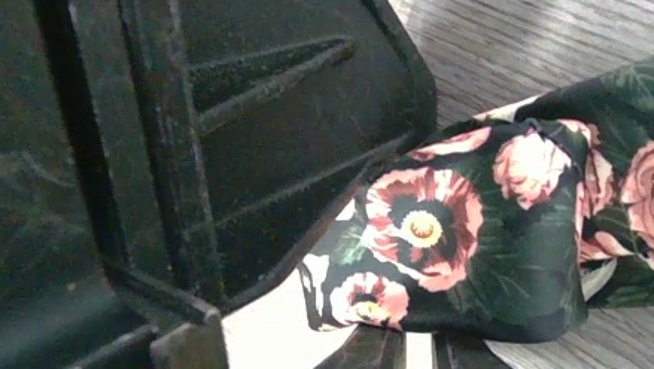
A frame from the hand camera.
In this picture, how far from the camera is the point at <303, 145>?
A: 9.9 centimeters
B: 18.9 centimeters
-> A
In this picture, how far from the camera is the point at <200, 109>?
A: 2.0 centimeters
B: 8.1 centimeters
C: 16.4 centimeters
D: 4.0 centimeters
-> B
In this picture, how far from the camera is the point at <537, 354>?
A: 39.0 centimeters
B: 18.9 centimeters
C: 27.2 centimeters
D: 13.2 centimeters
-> D
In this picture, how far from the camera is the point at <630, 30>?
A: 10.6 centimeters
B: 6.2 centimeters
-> A
